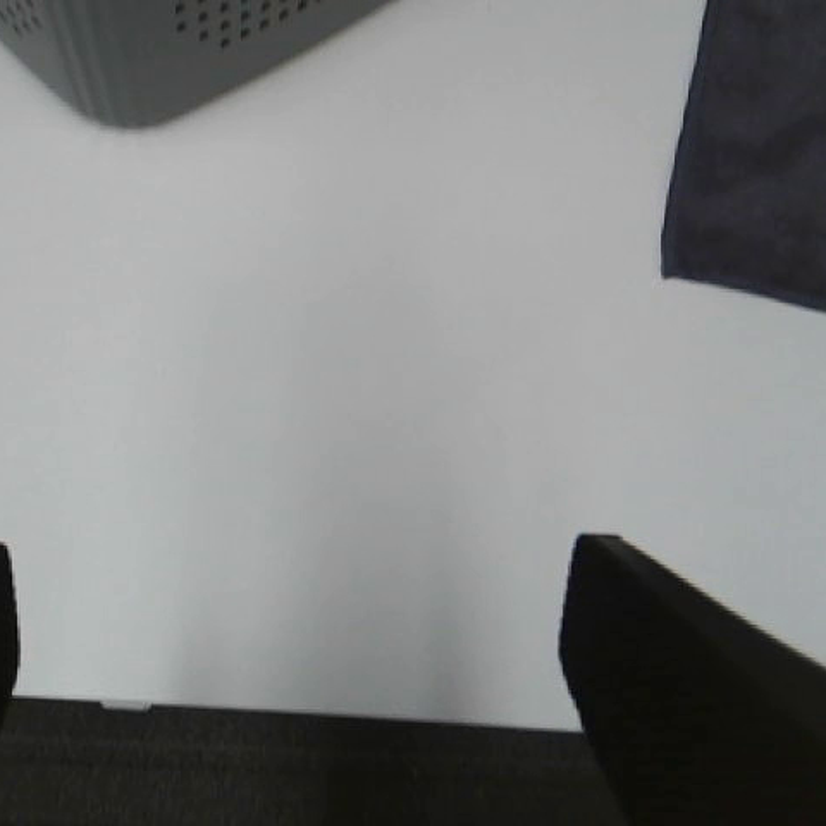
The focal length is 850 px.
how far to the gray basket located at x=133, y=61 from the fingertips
29.5 cm
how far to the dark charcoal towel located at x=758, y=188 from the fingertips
38.1 cm
